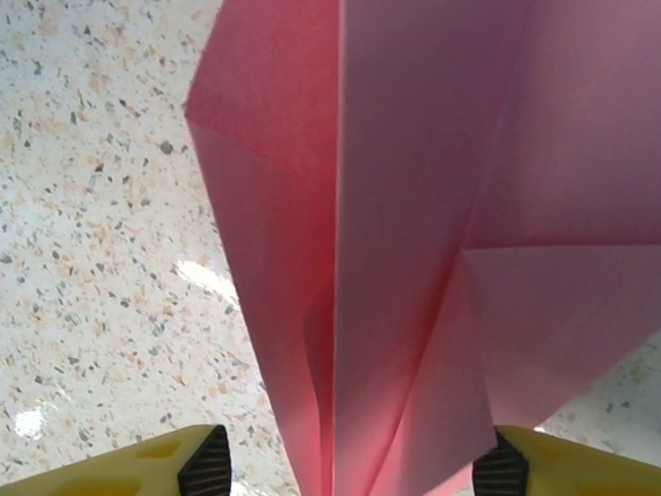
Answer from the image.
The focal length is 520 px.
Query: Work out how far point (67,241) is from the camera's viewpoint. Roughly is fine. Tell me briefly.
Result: Somewhere near 151 mm.
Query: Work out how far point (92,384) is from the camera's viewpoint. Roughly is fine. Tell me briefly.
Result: Somewhere near 158 mm.
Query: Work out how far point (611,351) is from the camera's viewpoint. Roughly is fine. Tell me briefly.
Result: Somewhere near 105 mm.
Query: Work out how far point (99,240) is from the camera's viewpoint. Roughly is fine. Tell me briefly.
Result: Somewhere near 147 mm.
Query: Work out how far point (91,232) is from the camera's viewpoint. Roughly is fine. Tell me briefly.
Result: Somewhere near 148 mm.
